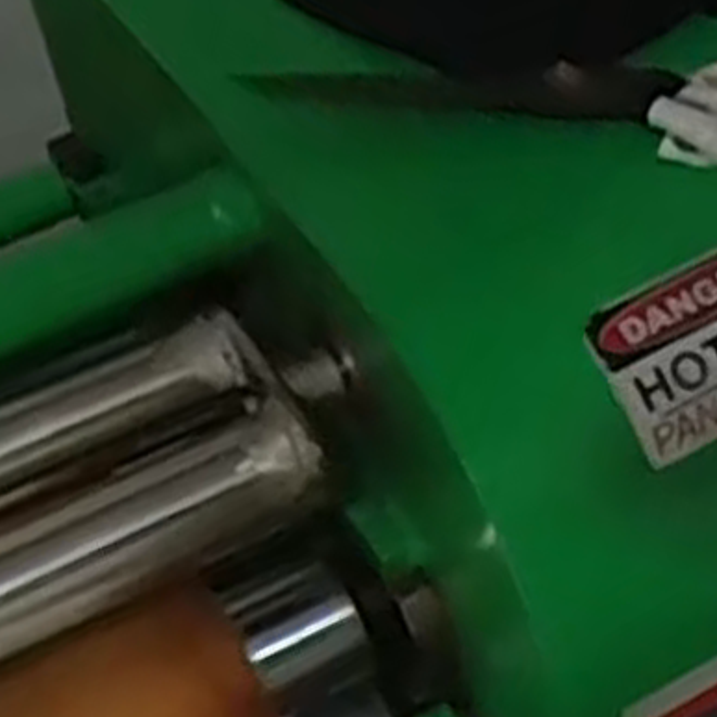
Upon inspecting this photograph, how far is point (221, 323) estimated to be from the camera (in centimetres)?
68.1

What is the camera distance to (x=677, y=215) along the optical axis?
0.671 m

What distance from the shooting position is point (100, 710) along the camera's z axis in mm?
685

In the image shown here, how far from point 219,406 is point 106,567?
0.091 metres

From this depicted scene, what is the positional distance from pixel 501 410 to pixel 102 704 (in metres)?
0.244

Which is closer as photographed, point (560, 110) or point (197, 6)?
point (560, 110)

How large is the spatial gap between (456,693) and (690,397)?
0.734 ft

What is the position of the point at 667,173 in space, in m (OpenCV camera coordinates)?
(0.138, -0.082, 0.663)

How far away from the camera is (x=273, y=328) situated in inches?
27.69

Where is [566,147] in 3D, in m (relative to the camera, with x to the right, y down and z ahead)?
(0.095, -0.096, 0.686)

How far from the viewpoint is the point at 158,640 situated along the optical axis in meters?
0.677

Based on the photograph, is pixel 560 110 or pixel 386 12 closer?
pixel 560 110

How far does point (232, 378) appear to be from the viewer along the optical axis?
2.224ft

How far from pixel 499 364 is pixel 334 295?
10.5cm

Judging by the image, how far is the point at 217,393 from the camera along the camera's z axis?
67.7 cm

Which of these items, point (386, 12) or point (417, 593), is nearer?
point (417, 593)

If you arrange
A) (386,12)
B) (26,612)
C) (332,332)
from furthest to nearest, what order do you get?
(386,12), (332,332), (26,612)

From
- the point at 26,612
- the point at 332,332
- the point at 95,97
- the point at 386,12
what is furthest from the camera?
the point at 95,97

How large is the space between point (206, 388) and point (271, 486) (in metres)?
0.074

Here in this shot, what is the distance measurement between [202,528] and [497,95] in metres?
0.243

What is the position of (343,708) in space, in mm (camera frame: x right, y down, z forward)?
(-8, 179, 749)

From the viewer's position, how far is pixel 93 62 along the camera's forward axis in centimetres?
94.9

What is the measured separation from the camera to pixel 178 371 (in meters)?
0.677
